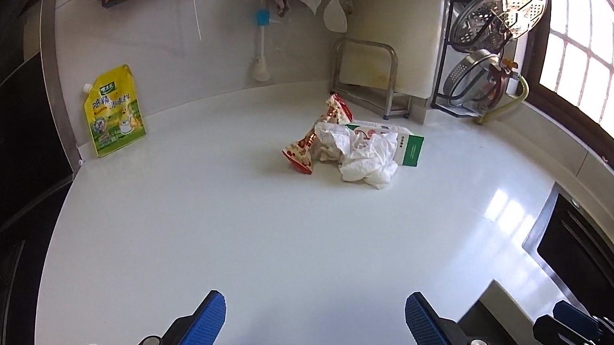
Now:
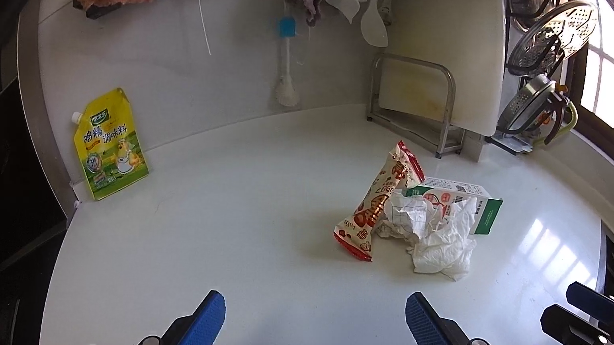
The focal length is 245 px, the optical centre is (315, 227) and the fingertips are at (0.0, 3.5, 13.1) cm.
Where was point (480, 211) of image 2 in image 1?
[404, 145]
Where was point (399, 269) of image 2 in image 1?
[332, 180]
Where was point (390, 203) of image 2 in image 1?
[318, 127]
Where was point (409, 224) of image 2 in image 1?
[334, 142]
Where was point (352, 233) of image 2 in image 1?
[295, 152]
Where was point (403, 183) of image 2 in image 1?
[335, 120]
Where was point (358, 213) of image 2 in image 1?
[301, 140]
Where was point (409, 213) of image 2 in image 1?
[333, 134]
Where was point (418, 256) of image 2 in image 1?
[343, 166]
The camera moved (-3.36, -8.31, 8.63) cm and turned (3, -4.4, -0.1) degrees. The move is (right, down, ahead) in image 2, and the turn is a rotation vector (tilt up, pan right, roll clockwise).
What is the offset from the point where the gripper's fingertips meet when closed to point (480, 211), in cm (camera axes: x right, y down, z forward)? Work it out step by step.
In image 1: (404, 145)
Lens distortion: too large to triangulate
Depth ≈ 23.0 cm
Right of the camera ≈ 18.6 cm
Down from the camera ≈ -1.8 cm
Offset = (right, down, depth) - fingertips = (18.6, -1.8, 23.0) - (0.0, 3.5, 13.1) = (18.6, -5.3, 9.9) cm
Between the fingers? no
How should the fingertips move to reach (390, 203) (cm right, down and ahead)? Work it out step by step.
In image 1: (318, 127)
Lens distortion: too large to triangulate
Depth ≈ 18.4 cm
Right of the camera ≈ 5.9 cm
Down from the camera ≈ -1.9 cm
Offset = (right, down, depth) - fingertips = (5.9, -1.9, 18.4) - (0.0, 3.5, 13.1) = (5.9, -5.4, 5.3) cm
Between the fingers? no
